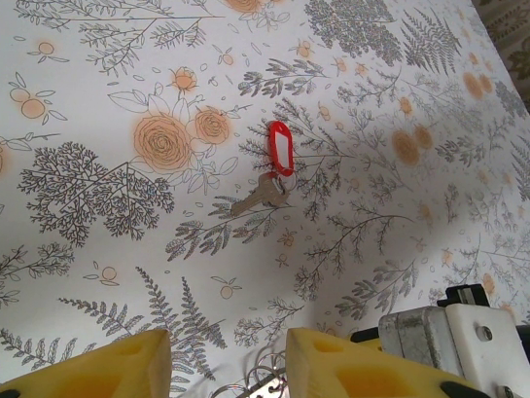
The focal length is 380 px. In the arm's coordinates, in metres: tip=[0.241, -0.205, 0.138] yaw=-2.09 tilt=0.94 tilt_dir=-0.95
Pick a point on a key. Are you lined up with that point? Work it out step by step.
Key: at (265, 192)
Where the gripper would land if lowered vertically: (111, 351)
Gap right in the picture ≈ 0.100 m
Gap up in the picture ≈ 0.108 m
Picture right, in the arm's axes = (cos(yaw), sin(yaw)) = (cos(-2.09), sin(-2.09)) = (-0.496, -0.868)
Picture up, in the arm's axes = (-sin(yaw), cos(yaw)) = (0.868, -0.496)
Move = gap right × picture right + gap up × picture up = 0.100 × (-0.496, -0.868) + 0.108 × (0.868, -0.496) = (0.044, -0.140) m
Target = tip + move = (0.241, -0.205) + (0.044, -0.140) = (0.285, -0.345) m
Distance to move = √(0.044² + (-0.140)²) = 0.147 m
Lined up (within 0.02 m)? 0.147 ≥ 0.02, so no
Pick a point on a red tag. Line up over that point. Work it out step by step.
Red tag: at (280, 133)
Where the gripper would land if lowered vertically: (111, 351)
Gap right in the picture ≈ 0.114 m
Gap up in the picture ≈ 0.159 m
Picture right, in the arm's axes = (cos(yaw), sin(yaw)) = (cos(-2.09), sin(-2.09)) = (-0.496, -0.868)
Picture up, in the arm's axes = (-sin(yaw), cos(yaw)) = (0.868, -0.496)
Move = gap right × picture right + gap up × picture up = 0.114 × (-0.496, -0.868) + 0.159 × (0.868, -0.496) = (0.081, -0.178) m
Target = tip + move = (0.241, -0.205) + (0.081, -0.178) = (0.322, -0.383) m
Distance to move = √(0.081² + (-0.178)²) = 0.196 m
Lined up before the move (within 0.02 m)? 0.196 ≥ 0.02, so no
